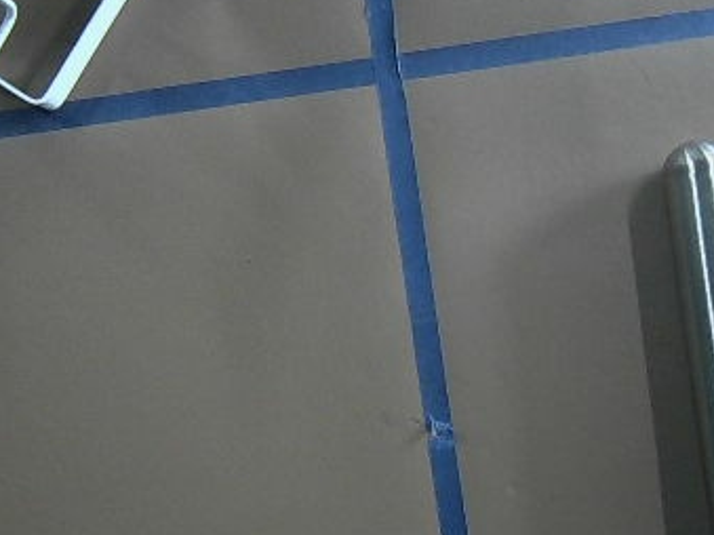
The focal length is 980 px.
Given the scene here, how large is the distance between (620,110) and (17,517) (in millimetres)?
266

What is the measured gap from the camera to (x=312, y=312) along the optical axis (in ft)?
1.180

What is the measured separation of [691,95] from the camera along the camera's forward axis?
0.353m

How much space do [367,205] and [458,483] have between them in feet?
0.352

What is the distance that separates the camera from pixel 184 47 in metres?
0.364

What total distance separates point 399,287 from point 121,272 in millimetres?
102

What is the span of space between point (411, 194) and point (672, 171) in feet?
0.306

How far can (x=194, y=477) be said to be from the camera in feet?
1.183

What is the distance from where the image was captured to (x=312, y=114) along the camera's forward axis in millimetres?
361

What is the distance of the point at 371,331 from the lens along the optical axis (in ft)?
1.175

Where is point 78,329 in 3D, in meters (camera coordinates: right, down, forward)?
(-0.101, 0.023, 0.364)

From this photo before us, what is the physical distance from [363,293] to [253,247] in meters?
0.043

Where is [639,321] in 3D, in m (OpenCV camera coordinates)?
(0.103, 0.020, 0.352)

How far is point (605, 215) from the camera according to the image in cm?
35.4

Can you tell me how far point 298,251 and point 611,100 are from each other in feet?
0.416

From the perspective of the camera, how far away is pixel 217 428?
0.360 metres

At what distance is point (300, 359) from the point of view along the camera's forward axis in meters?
0.359

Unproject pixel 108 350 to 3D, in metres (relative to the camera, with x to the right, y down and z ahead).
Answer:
(-0.090, 0.031, 0.364)
